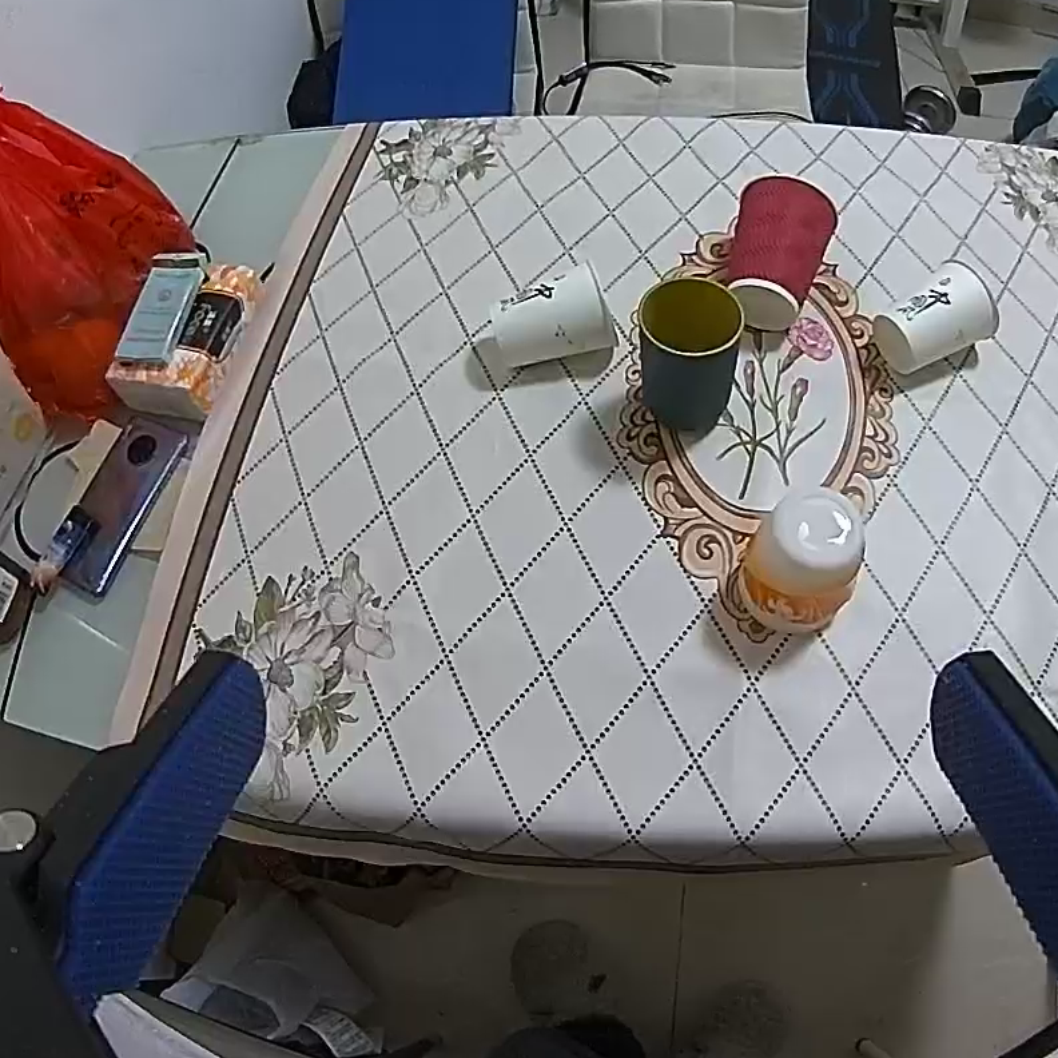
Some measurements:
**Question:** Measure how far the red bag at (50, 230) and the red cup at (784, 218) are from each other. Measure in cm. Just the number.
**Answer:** 62.3

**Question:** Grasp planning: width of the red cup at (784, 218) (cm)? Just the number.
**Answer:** 7.3

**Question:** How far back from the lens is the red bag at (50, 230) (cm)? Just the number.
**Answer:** 58.0

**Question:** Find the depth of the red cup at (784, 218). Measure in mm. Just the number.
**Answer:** 637

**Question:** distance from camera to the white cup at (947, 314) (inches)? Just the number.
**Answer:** 23.3

